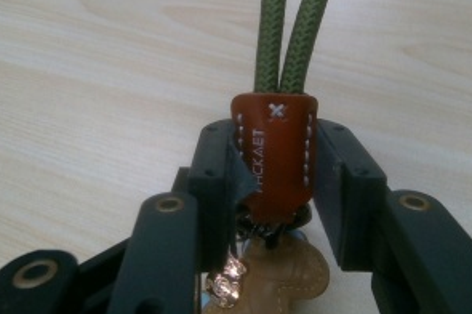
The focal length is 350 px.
the tan leather charm @ (272, 117) measured length = 3.3 centimetres
the tan leather charm @ (272, 117) est. width = 1.9 centimetres
